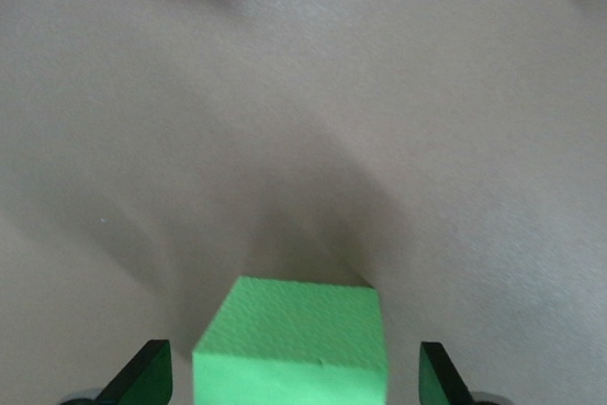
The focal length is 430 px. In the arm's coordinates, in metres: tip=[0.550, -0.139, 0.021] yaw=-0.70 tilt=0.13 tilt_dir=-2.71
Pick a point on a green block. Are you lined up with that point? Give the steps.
Green block: pixel (292, 378)
Spot straight below the gripper: (295, 366)
Error right in the image ≈ 0.003 m
Error up in the image ≈ 0.017 m, ignoring height (the point only appears below the landing spot because of the viewpoint)
Image right, in the arm's axes = (cos(yaw), sin(yaw)) = (cos(-0.70), sin(-0.70)) = (0.765, -0.644)
Image up, in the arm's axes = (-sin(yaw), cos(yaw)) = (0.644, 0.765)
Move = error right × image right + error up × image up = 0.003 × (0.765, -0.644) + 0.017 × (0.644, 0.765) = (0.013, 0.011) m
Target = tip + move = (0.550, -0.139) + (0.013, 0.011) = (0.563, -0.128) m
Distance to move = √(0.013² + 0.011²) = 0.017 m
Lined up (within 0.02 m)? 0.017 < 0.02, so yes
